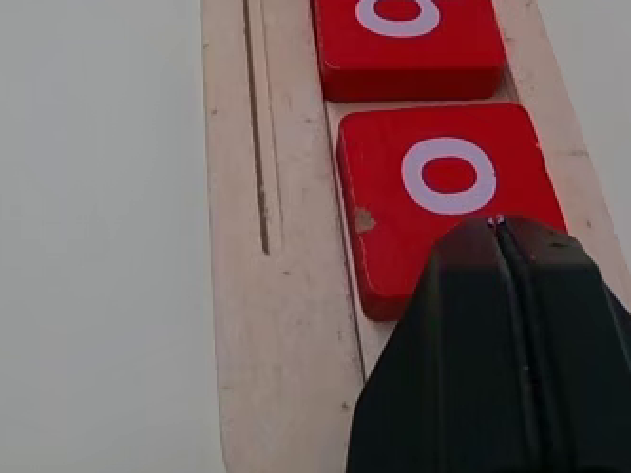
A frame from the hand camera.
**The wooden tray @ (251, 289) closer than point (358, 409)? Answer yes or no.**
No.

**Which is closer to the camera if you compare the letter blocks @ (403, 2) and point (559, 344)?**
Point (559, 344).

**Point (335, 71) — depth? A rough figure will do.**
Approx. 11 centimetres.

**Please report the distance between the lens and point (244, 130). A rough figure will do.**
Approx. 11 centimetres.

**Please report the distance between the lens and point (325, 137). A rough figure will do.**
Approx. 11 centimetres.

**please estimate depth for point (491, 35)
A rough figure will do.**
Approx. 11 centimetres.

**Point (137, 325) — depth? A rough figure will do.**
Approx. 10 centimetres.

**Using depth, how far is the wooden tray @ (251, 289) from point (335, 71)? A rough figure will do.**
Approx. 3 centimetres.

